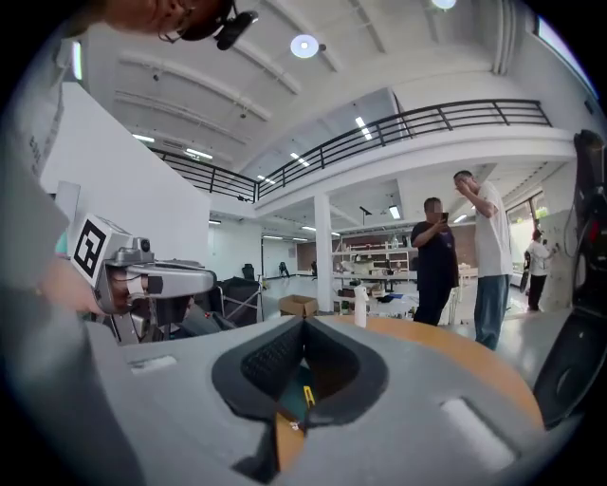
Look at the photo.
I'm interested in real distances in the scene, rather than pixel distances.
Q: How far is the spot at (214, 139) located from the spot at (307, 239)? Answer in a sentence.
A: The spot at (307, 239) lies at a distance from the spot at (214, 139) of about 5.35 meters.
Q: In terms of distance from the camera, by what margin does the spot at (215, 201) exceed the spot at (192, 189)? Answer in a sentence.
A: Along the viewing axis, the spot at (215, 201) lies beyond the spot at (192, 189) by 1.68 meters.
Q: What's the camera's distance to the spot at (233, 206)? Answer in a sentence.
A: From the viewpoint of this photo, the spot at (233, 206) is 3.71 meters away.
